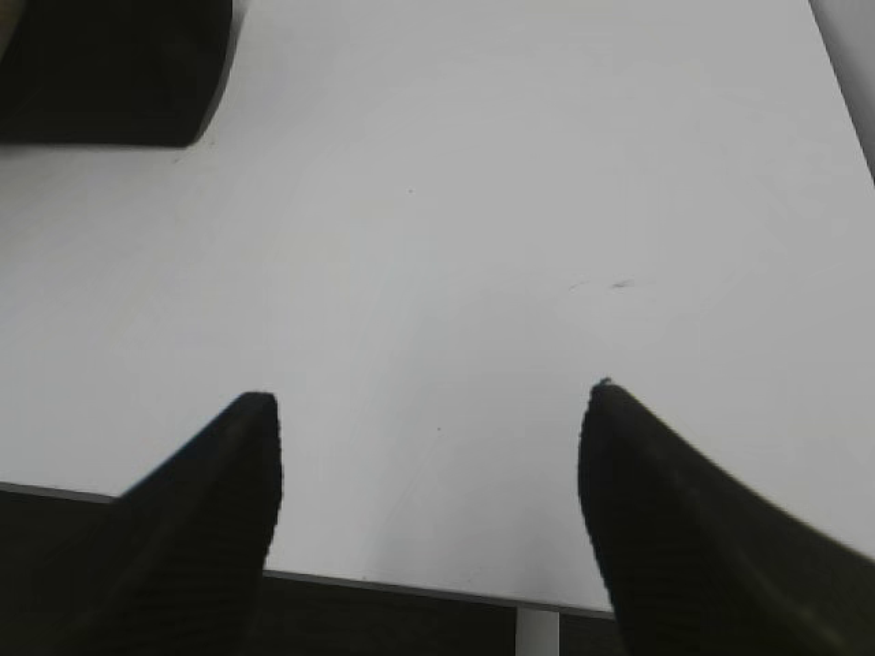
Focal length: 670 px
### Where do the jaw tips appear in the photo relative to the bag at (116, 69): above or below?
Below.

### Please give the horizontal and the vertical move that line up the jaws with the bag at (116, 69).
17.9 cm left, 3.4 cm up.

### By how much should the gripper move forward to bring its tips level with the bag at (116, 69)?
32.3 cm.

